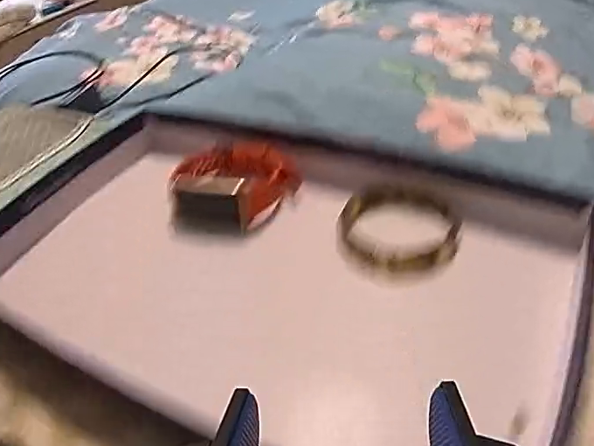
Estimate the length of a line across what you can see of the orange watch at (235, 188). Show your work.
True span ≈ 7.2 cm
Edge pixels: (174, 201), (299, 175)
Apparent span = √((299 - 174)² + (201 - 175)²) = 128 px
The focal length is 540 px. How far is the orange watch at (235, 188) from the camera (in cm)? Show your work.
Depth = focal length · true span / apparent span = 540 · 7.2 / 128 = 30.4 cm
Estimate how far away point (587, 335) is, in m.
0.19
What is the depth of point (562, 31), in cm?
80.4
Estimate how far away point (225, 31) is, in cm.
95.5
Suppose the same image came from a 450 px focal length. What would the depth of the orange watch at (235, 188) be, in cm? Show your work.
Depth = focal length · true span / apparent span = 450 · 7.2 / 128 = 25.3 cm
